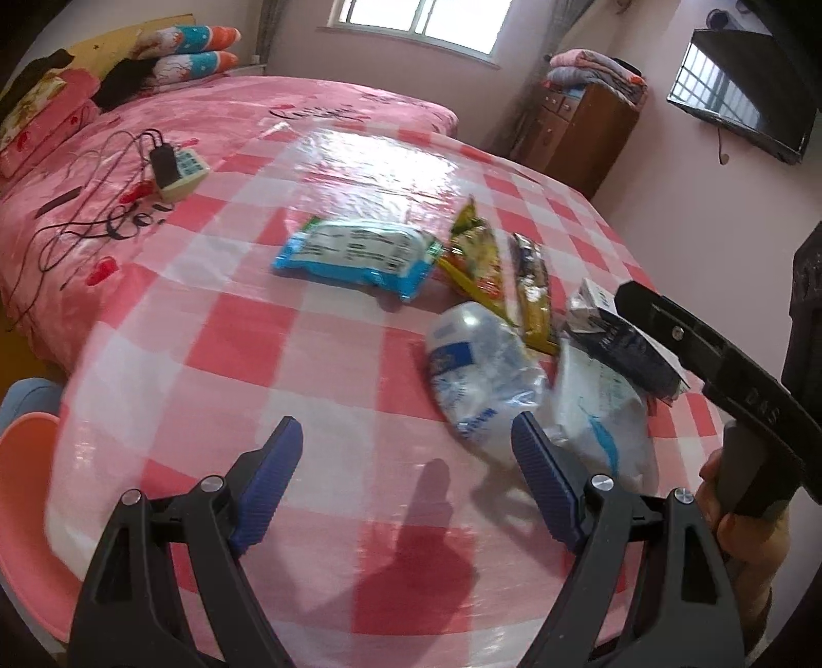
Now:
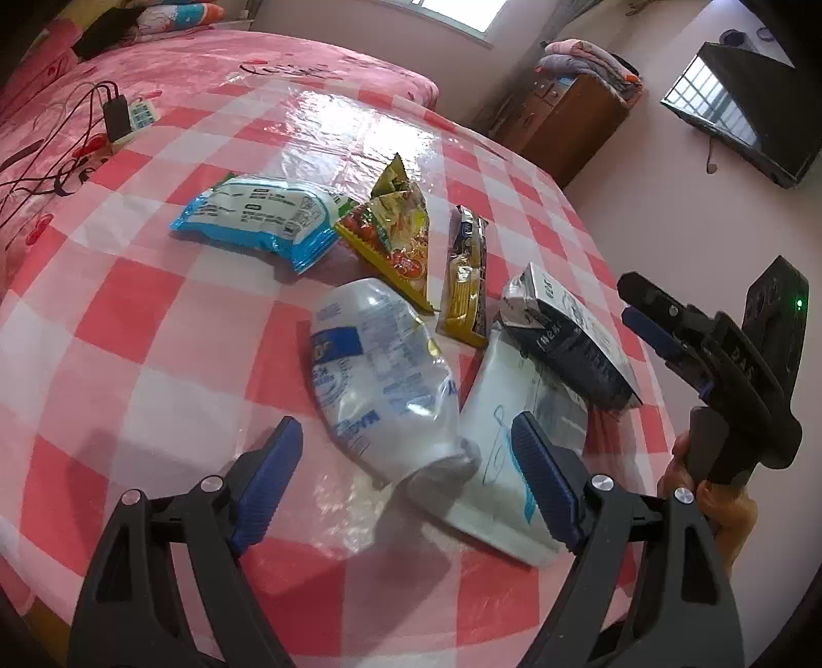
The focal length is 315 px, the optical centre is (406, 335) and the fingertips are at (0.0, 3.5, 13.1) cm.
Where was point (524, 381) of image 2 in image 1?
[595, 376]
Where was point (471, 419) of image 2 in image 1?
[559, 408]
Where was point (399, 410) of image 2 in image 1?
[509, 405]
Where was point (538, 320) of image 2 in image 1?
[599, 325]
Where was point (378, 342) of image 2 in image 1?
[485, 353]
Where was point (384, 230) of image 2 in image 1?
[472, 261]
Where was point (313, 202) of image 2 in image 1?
[409, 240]
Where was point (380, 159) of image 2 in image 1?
[438, 196]
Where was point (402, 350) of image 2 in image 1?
[504, 358]
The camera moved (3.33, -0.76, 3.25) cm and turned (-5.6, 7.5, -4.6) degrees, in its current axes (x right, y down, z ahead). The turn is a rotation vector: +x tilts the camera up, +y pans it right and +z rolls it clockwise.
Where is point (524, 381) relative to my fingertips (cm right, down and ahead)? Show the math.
Same point in image 1: (595, 376)
Lens distortion: too large to triangulate
Depth by eye ≈ 17.1 cm
Right of the camera ≈ 6.8 cm
Down from the camera ≈ 2.6 cm
From the fingertips = (right, down, depth) − fingertips = (6.8, 2.6, 17.1) − (0.0, 3.5, 13.1) = (6.8, -0.9, 4.0) cm
If I closed now, would that point be between the fingertips? no
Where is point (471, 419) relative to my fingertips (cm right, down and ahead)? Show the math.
Same point in image 1: (559, 408)
Lens distortion: too large to triangulate
Depth by eye ≈ 14.6 cm
Right of the camera = (x − centre x) × depth / focal length = (471 − 406) × 14.6 / 315 = 3.0 cm
Down from the camera = (y − centre y) × depth / focal length = (419 − 335) × 14.6 / 315 = 3.9 cm
From the fingertips = (right, down, depth) − fingertips = (3.0, 3.9, 14.6) − (0.0, 3.5, 13.1) = (3.0, 0.4, 1.5) cm
If I closed now, would that point be between the fingertips? maybe
